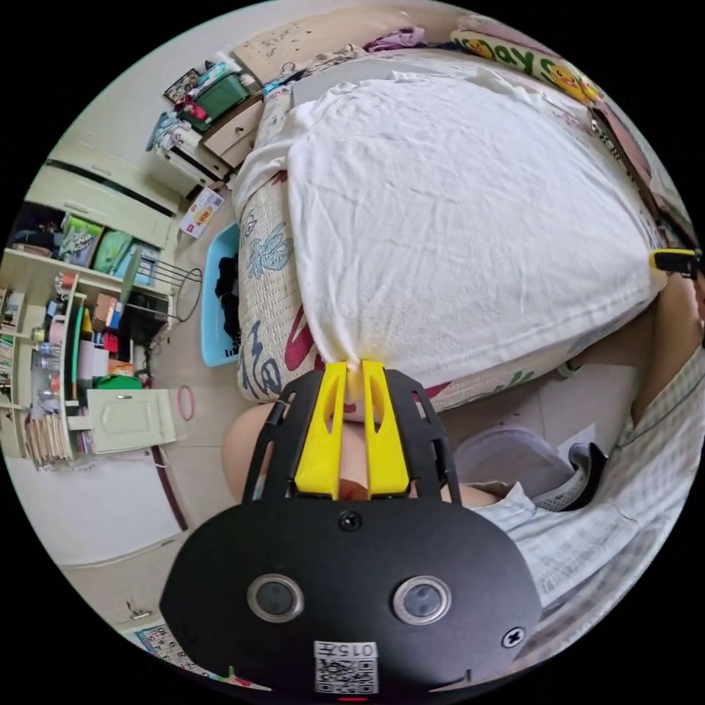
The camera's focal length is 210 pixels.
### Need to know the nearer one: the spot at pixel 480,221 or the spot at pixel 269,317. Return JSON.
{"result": "spot at pixel 480,221"}

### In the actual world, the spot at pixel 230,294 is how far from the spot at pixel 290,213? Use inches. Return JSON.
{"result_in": 20.6}

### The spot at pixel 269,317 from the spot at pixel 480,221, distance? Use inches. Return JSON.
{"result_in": 8.2}

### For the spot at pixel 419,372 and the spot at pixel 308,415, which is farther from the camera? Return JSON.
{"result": "spot at pixel 419,372"}

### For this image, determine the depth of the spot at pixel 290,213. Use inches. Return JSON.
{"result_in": 7.4}

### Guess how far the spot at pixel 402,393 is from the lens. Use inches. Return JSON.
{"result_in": 3.8}

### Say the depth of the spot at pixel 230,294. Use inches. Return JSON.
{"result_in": 23.0}

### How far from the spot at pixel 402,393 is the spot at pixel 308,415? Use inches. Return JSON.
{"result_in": 1.8}

